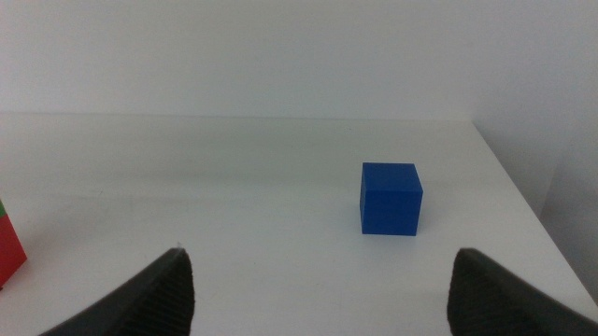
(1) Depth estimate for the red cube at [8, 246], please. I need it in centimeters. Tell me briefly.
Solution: Maybe 34.0 cm.
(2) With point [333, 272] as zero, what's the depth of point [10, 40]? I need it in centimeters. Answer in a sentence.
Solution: My estimate is 25.7 cm.
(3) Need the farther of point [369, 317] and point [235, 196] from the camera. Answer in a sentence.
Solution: The farther one is point [235, 196].
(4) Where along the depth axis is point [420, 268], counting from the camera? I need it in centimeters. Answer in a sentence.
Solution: That's 36.2 cm.
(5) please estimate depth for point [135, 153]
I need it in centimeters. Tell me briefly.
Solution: Looks like 53.2 cm.
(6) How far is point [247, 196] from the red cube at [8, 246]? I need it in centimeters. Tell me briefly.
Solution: Just about 21.3 cm.
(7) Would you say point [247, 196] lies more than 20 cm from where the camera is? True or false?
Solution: True.
